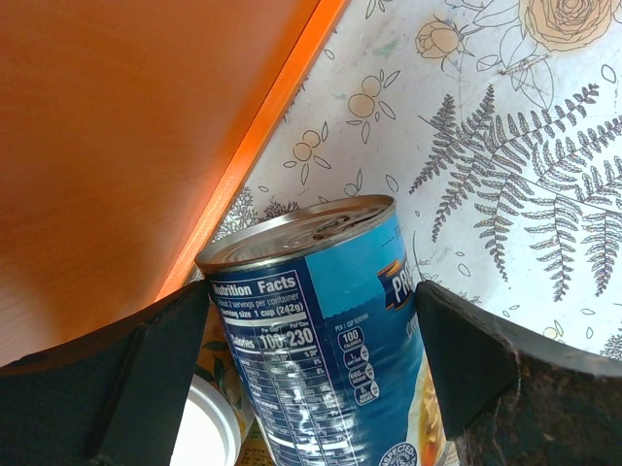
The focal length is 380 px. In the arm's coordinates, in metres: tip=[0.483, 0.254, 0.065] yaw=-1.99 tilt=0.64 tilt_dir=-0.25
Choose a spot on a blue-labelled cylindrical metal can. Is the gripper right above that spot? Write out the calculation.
Blue-labelled cylindrical metal can: at (321, 359)
Going straight down, the gripper lands at: (312, 284)
Gap right in the image ≈ 0.007 m
Gap up in the image ≈ -0.012 m
Image right, in the arm's axes = (cos(yaw), sin(yaw)) = (cos(-1.99), sin(-1.99)) = (-0.407, -0.913)
Image up, in the arm's axes = (-sin(yaw), cos(yaw)) = (0.913, -0.407)
Move = gap right · image right + gap up · image up = 0.007 · (-0.407, -0.913) + (-0.012) · (0.913, -0.407) = (-0.014, -0.002) m
Target = tip + move = (0.483, 0.254) + (-0.014, -0.002) = (0.469, 0.252) m
Distance to move = √((-0.014)² + (-0.002)²) = 0.014 m
Lined up (within 0.02 m)? 0.014 < 0.02, so yes
